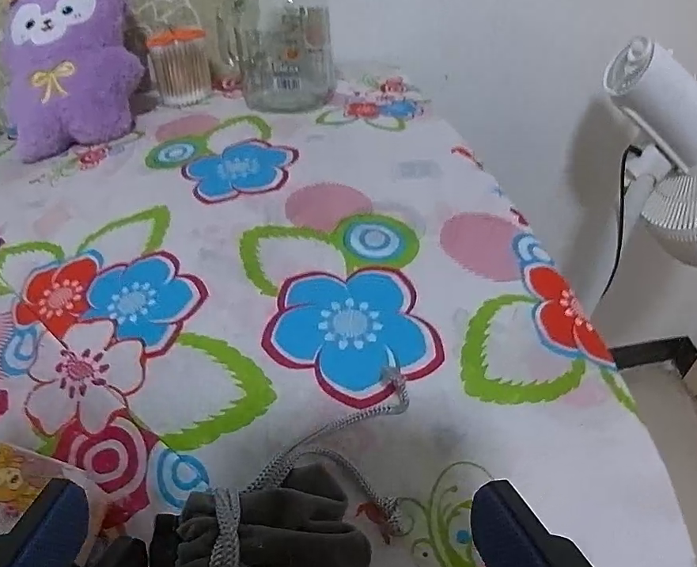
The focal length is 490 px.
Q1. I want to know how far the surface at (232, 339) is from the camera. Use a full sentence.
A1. The estimated depth of the surface at (232, 339) from the camera is 22.2cm.

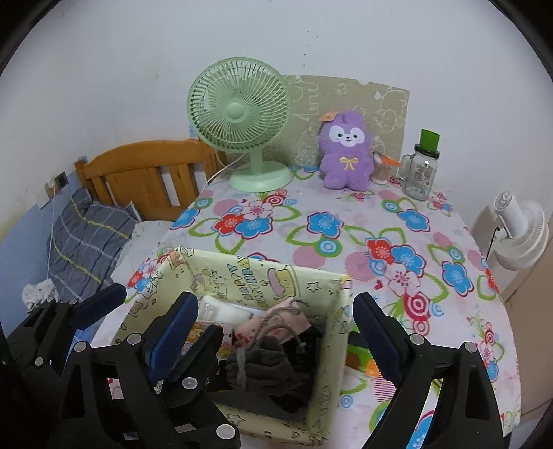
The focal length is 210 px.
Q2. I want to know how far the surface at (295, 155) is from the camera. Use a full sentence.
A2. The estimated depth of the surface at (295, 155) from the camera is 63.4cm.

